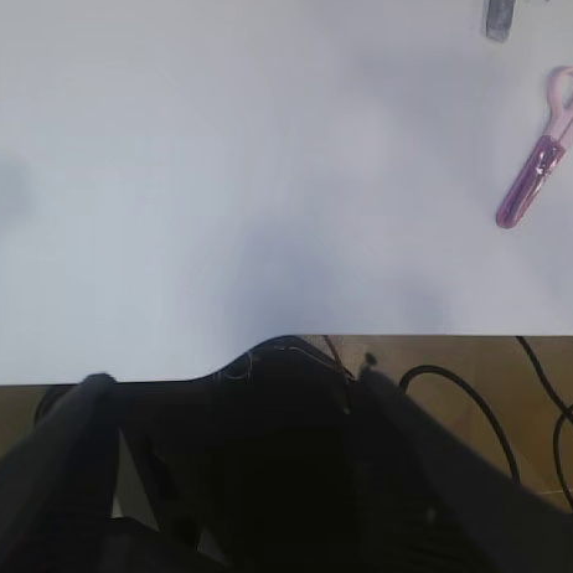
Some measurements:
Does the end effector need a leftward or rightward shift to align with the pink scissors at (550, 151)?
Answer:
In the photo, the pink scissors at (550, 151) is found to the right of the gripper.
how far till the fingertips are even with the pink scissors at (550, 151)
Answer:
The approach depth from the fingertips to the pink scissors at (550, 151) is about 305 millimetres.
